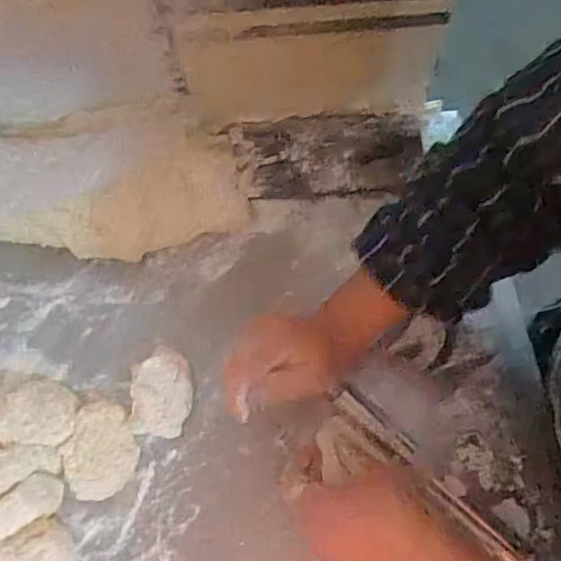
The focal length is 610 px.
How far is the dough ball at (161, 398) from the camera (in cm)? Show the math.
Edges: (162, 346), (162, 438)
True size ≈ 7.5 cm
Size in pixels = 438 - 346 = 92 px
Distance from the camera = focal length · true size / size in pixels = 610 · 7.5 / 92 = 49.7 cm
